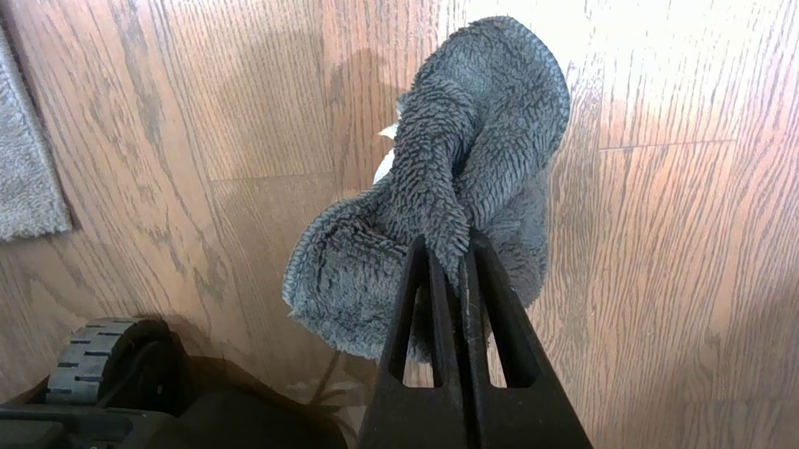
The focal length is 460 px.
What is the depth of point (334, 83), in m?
0.407
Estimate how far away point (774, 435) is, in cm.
55.1
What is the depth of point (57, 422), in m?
0.355
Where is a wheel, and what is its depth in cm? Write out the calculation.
Location: (92, 361)
Opposite edges: (77, 330), (119, 378)
Apparent span = √((119 - 77)² + (378 - 330)²) = 64 px
Real span ≈ 6.2 cm
Distance from the camera = focal length × real span / apparent span = 460 × 6.2 / 64 = 44.6 cm
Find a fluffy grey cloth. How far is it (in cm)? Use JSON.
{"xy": [485, 105], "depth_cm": 13.6}
